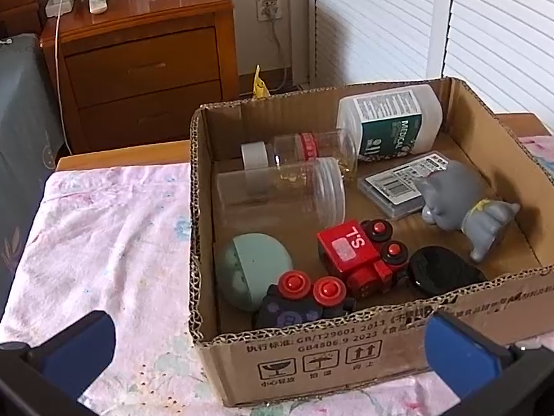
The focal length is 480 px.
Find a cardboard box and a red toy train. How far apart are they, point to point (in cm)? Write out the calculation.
Cardboard box: at (527, 297), depth ~ 24.5 cm
Red toy train: at (363, 253), depth ~ 30.3 cm
Difference across the image ~ 9.1 cm
Depth difference = 30.3 - 24.5 = 5.8 cm
Distance = sqrt(difference across the image**2 + depth difference**2) = sqrt(9.1**2 + 5.8**2) = 10.8 cm
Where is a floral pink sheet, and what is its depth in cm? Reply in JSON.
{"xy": [109, 238], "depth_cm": 39.1}
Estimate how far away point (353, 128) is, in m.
0.391
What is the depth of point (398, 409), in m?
0.264
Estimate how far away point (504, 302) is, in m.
0.243
